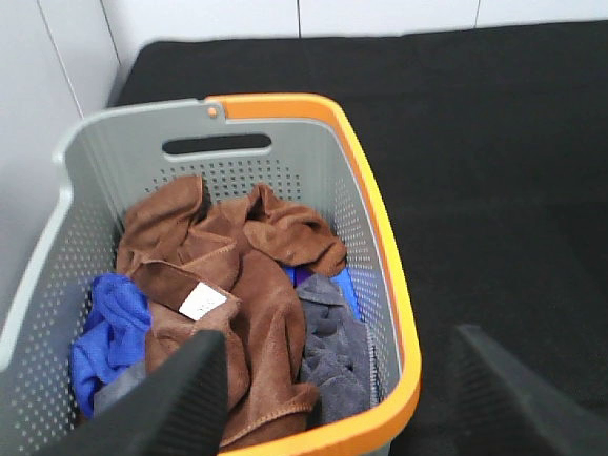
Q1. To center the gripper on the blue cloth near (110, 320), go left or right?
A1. left

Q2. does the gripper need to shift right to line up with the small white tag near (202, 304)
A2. no

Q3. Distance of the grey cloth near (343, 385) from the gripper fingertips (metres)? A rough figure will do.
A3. 0.28 m

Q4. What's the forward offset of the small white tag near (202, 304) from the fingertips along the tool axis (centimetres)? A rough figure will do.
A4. 27 cm

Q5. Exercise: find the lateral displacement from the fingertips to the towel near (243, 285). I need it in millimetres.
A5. left by 80 mm

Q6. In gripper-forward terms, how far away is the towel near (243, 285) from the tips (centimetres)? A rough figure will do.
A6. 33 cm

